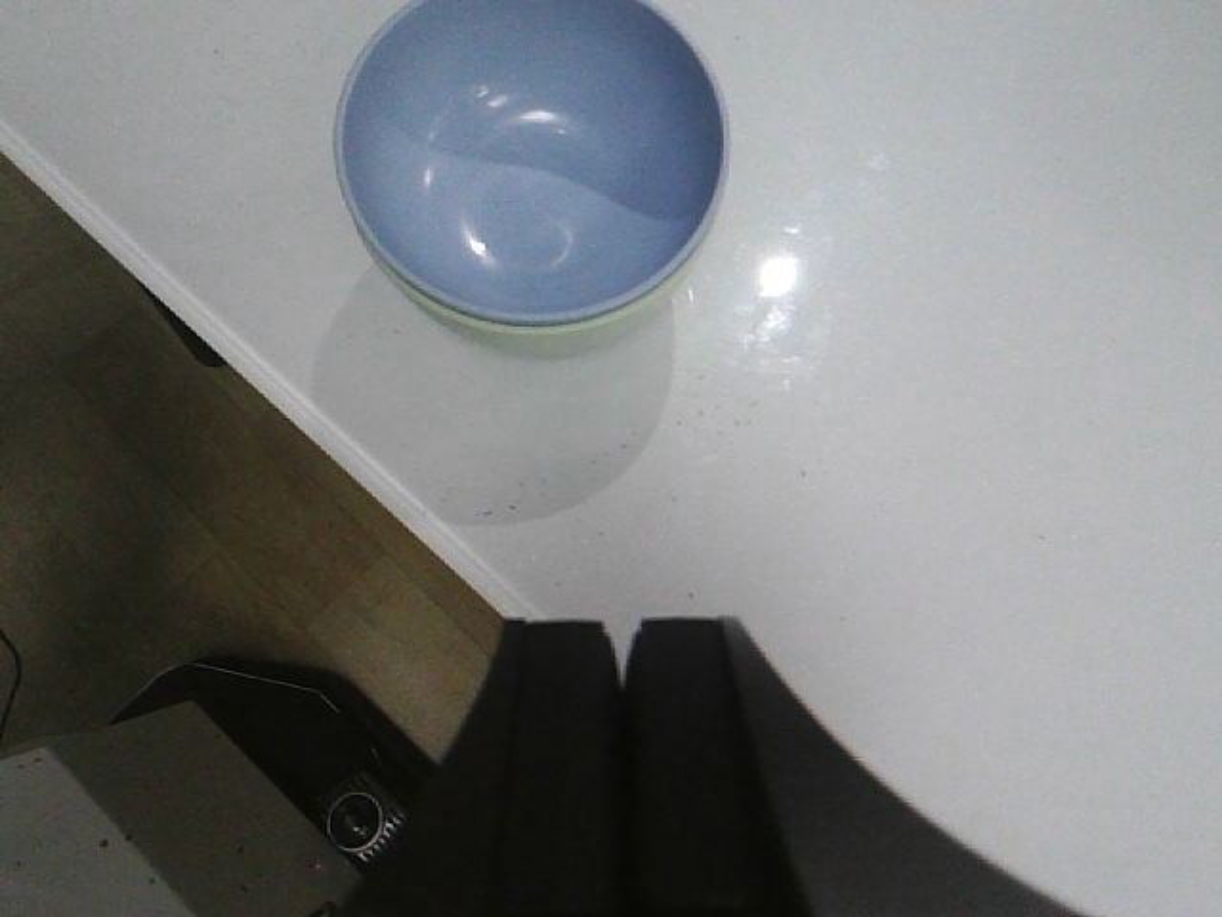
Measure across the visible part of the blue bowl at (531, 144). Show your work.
Physical size ≈ 13.6 cm
Opposite edges: (338, 163), (722, 163)
Size in the image = 722 - 338 = 384 px
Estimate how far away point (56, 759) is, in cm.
68.6
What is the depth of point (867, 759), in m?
0.329
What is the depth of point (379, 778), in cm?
97.7
